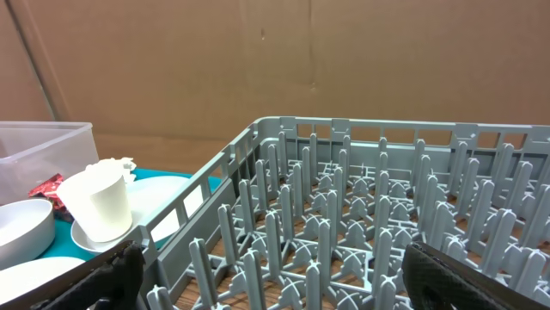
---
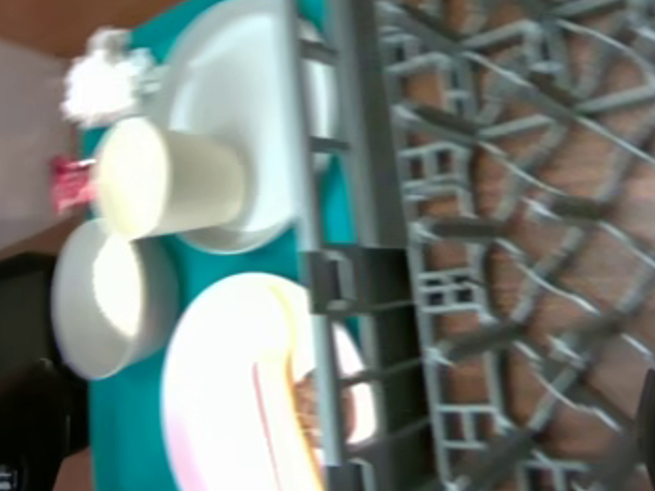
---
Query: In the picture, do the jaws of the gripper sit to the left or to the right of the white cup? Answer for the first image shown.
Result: right
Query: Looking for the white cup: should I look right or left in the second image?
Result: left
